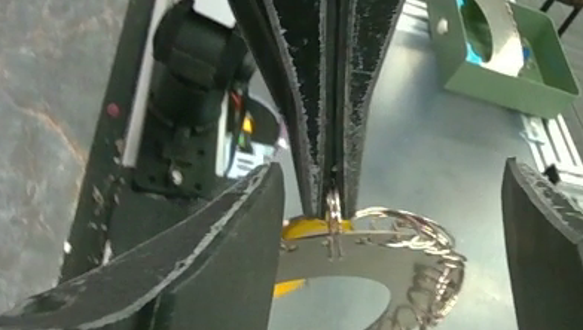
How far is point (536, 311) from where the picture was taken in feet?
0.36

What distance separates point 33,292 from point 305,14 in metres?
0.42

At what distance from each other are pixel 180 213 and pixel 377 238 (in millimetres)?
422

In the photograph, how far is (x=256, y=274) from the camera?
4.82 inches

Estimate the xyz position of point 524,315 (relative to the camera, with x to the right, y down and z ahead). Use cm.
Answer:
(4.4, 2.9, 11.9)

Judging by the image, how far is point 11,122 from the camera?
589 millimetres

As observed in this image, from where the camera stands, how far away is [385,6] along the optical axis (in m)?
0.15

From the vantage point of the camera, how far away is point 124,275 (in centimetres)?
8.8

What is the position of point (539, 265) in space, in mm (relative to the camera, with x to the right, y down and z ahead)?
(42, 17, 106)

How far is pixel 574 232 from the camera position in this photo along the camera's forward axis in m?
0.09

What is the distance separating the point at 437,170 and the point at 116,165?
353 mm

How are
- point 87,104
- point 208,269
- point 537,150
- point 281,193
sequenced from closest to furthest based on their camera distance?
point 208,269 → point 281,193 → point 87,104 → point 537,150

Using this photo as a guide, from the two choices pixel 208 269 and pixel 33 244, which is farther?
pixel 33 244

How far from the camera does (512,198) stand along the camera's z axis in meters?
0.13

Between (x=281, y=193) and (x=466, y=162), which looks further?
(x=466, y=162)

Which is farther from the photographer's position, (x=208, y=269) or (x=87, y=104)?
(x=87, y=104)

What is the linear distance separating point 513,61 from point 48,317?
2.983 feet

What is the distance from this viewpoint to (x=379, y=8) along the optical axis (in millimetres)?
149

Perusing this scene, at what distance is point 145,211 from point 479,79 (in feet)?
1.55

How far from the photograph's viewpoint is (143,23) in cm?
72.2

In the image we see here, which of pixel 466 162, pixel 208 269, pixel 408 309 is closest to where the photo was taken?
pixel 208 269

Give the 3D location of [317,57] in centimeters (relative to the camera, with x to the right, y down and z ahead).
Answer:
(0.7, -2.6, 15.4)
